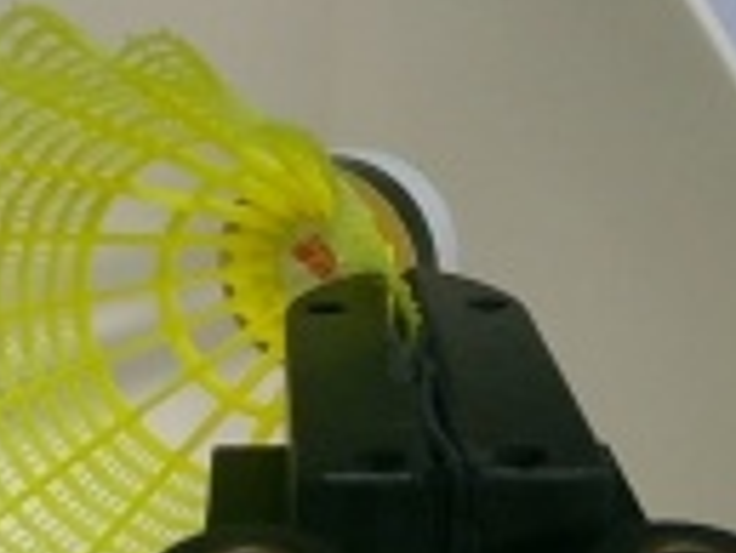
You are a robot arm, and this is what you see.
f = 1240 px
Quick one: depth of the surface at <727, 515>?
A. 26cm B. 17cm
B.

How much farther from the camera is the surface at <641, 322> than the surface at <544, 424>?
A. 8cm B. 4cm
A.

The surface at <493, 8> is how far from the camera?
A. 41cm B. 19cm
B.

I'd like the distance from the camera to the surface at <556, 316>.
A. 11cm B. 34cm C. 58cm D. 19cm
D.

What is the direct line distance between the surface at <727, 515> and the surface at <641, 322>? A rough figure will do.
3cm

Estimate the distance between the camera and the surface at <687, 396>.
A. 33cm B. 17cm
B.

